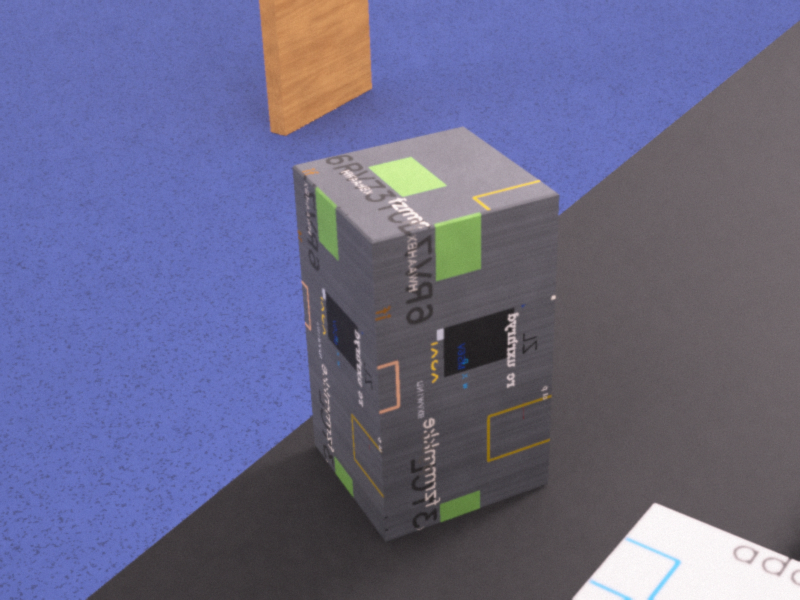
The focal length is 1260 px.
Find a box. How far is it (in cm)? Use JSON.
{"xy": [428, 324], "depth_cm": 45.5}
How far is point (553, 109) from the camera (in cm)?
302.3
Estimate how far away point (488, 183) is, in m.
0.46
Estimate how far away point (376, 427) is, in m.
0.47
